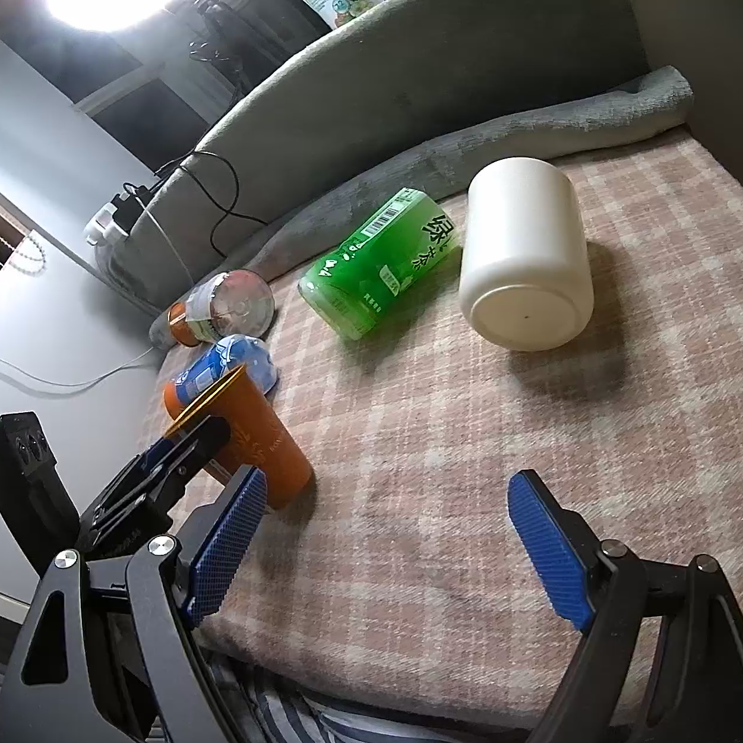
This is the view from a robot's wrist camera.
Relative to the green bottle near 353,283, does the white jar belong to the background or the foreground of the shot? Answer: the foreground
Swinging the camera right or left: which one points it more at the white jar? Answer: right
If depth is the z coordinate along the optical axis, pointing away from the lens, is the depth of the green bottle near 353,283 lower than that of the white jar? Answer: no
With x increasing to the right across the image, is the x-coordinate of the green bottle near 353,283 less than that of the white jar? Answer: yes
